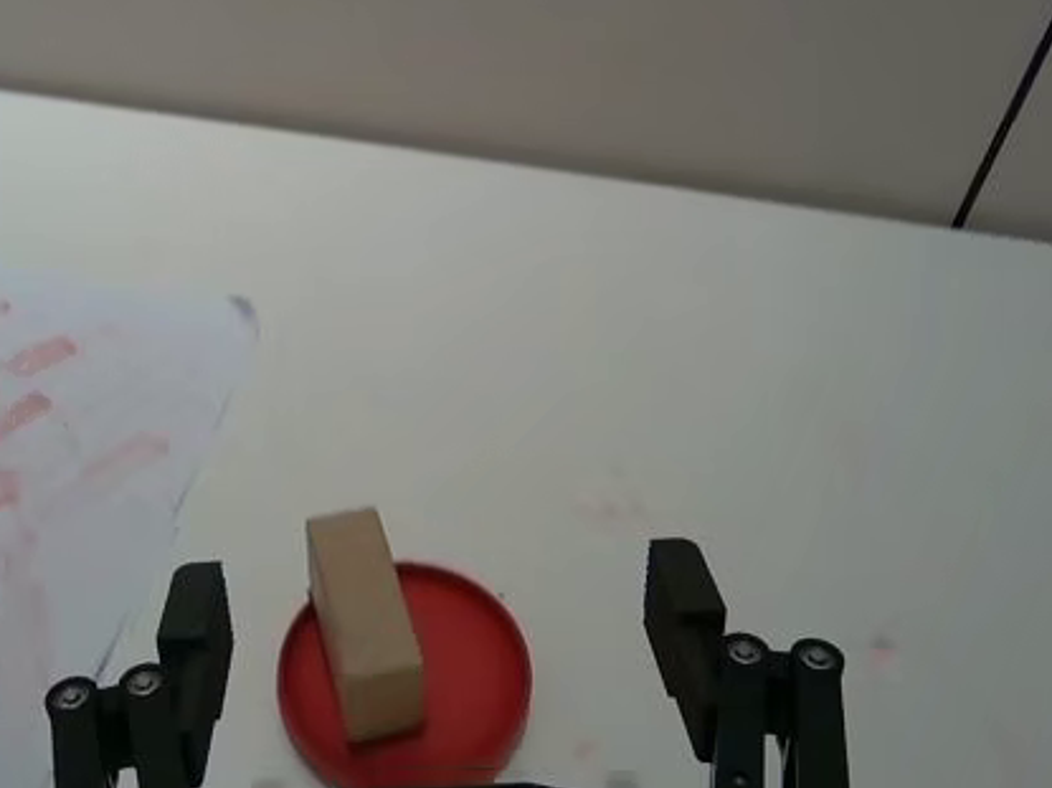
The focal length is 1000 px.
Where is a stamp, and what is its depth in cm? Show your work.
Location: (363, 619)
Endpoints: (337, 513), (395, 737)
Size in pixels = √((395 - 337)² + (737 - 513)²) = 231 px
Actual size ≈ 5.4 cm
Distance from the camera = focal length × actual size / size in pixels = 1000 × 5.4 / 231 = 23.4 cm
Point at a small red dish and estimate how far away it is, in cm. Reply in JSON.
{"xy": [480, 700], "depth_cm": 24.8}
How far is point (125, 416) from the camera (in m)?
0.315
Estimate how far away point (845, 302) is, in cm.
38.3
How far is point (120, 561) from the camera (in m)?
0.276
